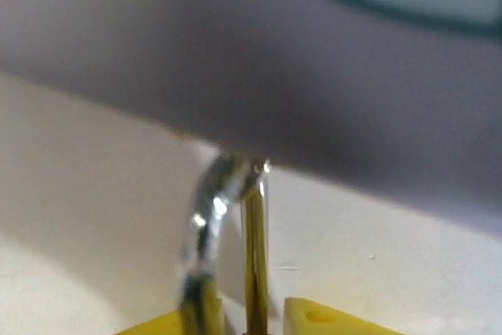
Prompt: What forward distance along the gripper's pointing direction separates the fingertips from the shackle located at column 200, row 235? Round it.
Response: Around 0.01 m

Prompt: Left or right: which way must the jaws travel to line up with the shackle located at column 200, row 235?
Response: Left

